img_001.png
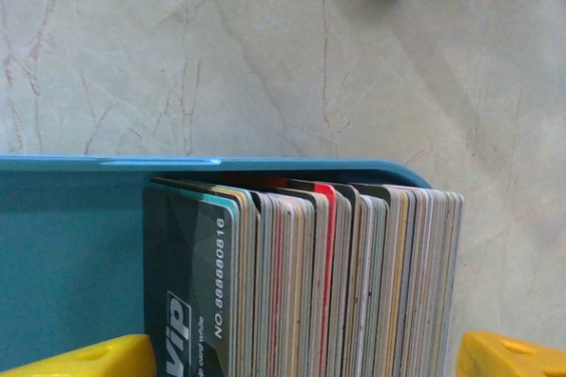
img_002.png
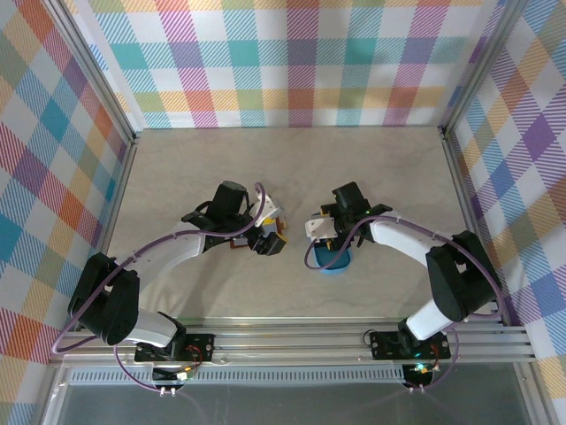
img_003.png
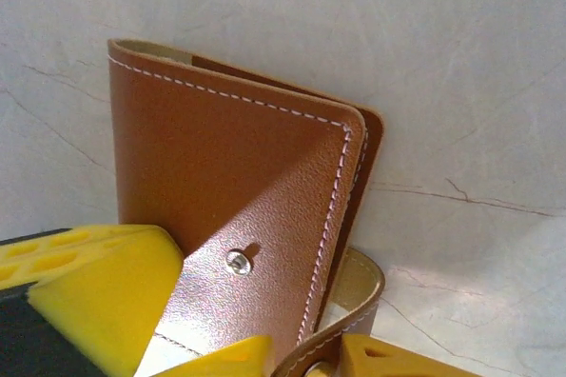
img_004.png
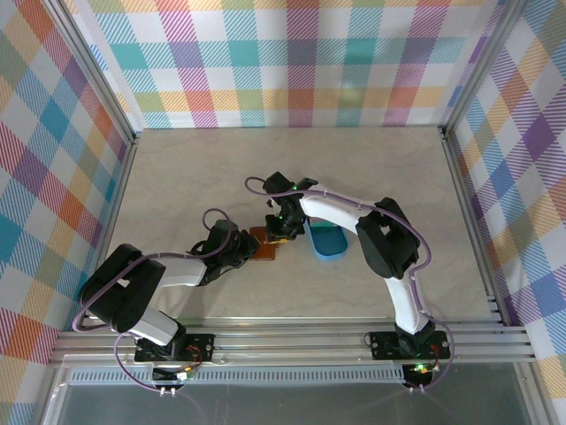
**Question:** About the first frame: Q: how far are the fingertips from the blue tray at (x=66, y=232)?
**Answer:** 7.8 cm.

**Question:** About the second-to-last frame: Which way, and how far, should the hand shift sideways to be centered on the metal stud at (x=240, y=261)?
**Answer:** Left: 1.9 cm.

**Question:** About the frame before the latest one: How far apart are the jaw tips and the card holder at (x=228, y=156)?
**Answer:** 5.3 cm.

